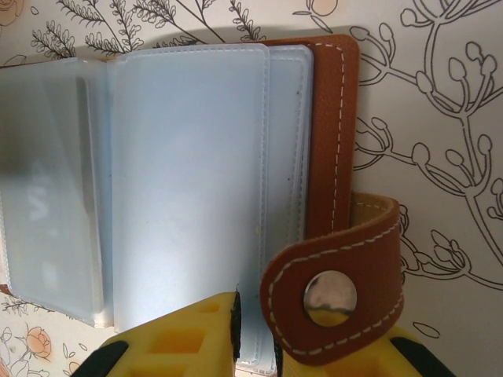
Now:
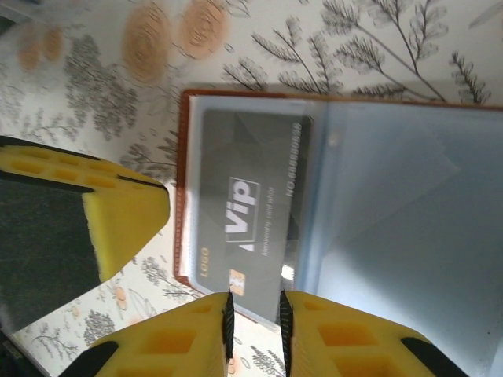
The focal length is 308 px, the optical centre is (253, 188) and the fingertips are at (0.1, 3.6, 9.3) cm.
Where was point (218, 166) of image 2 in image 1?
[13, 143]
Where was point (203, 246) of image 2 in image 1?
[14, 242]
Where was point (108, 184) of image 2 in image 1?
out of view
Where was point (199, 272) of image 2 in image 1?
[14, 275]
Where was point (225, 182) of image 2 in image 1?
[22, 163]
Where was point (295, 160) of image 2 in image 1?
[77, 126]
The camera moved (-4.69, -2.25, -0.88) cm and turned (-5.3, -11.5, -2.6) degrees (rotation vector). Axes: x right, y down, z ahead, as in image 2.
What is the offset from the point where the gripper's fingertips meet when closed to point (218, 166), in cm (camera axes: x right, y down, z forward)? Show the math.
Match in image 1: (13, 143)
Lens distortion: small
Without the rotation = (13, 143) rotated by (5.3, 11.5, 2.6) degrees = (99, 112)
Shift in x = 99 - 218 = -119 px
Pixels from centre = 99 - 253 = -154 px
Depth = (focal length * move right - pixels from centre * move ahead) / shift = (308 * (-4.69) - (-154) * (-0.88)) / (-119) = (-1444.52 - 135.52) / (-119) = -1580.04 / (-119) = 13.3 cm
Right of the camera = (x - centre x) * depth / focal length = (218 - 253) * 13.3 / 308 = -1.5 cm
Down from the camera = (y - centre y) * depth / focal length = (166 - 188) * 13.3 / 308 = -1.0 cm
From the fingertips = (right, down, depth) - fingertips = (-1.5, -1.0, 13.3) - (0.1, 3.6, 9.3) = (-1.6, -4.6, 4.0) cm
Is that point where the fingertips would close? no
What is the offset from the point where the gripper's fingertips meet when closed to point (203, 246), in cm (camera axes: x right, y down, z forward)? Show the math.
Match in image 1: (14, 242)
Lens distortion: small
Without the rotation = (14, 242) rotated by (5.3, 11.5, 2.6) degrees = (101, 200)
Shift in x = 101 - 203 = -102 px
Pixels from centre = 101 - 253 = -152 px
Depth = (focal length * move right - pixels from centre * move ahead) / shift = (308 * (-4.69) - (-152) * (-0.88)) / (-102) = (-1444.52 - 133.76) / (-102) = -1578.28 / (-102) = 15.5 cm
Right of the camera = (x - centre x) * depth / focal length = (203 - 253) * 15.5 / 308 = -2.5 cm
Down from the camera = (y - centre y) * depth / focal length = (246 - 188) * 15.5 / 308 = 2.9 cm
From the fingertips = (right, down, depth) - fingertips = (-2.5, 2.9, 15.5) - (0.1, 3.6, 9.3) = (-2.6, -0.7, 6.2) cm
Is that point where the fingertips would close? no
